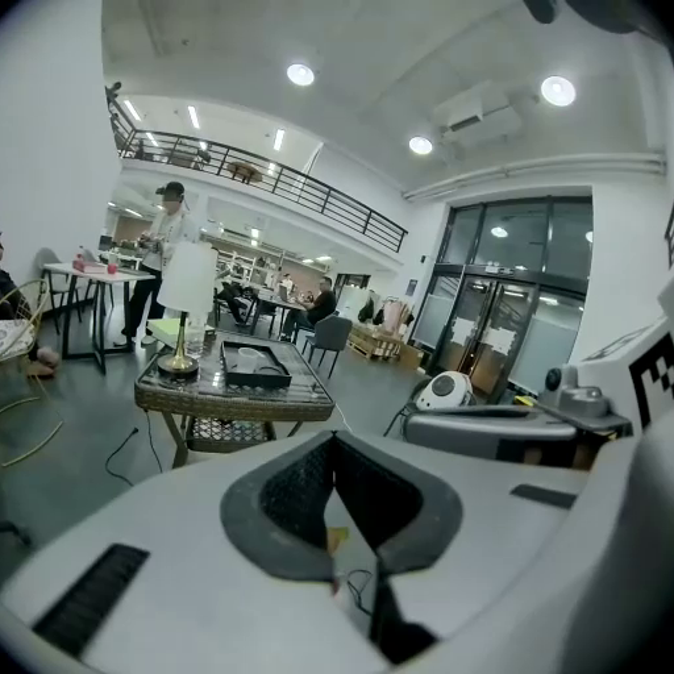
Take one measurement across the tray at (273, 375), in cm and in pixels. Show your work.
Actual size: about 23.1 cm
Opposite edges: (222, 362), (284, 367)
Size in pixels = sqrt((284 - 222)^2 + (367 - 362)^2) = 62 px
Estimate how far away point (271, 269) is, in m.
4.490
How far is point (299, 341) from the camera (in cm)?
300.6
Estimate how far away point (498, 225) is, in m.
3.193
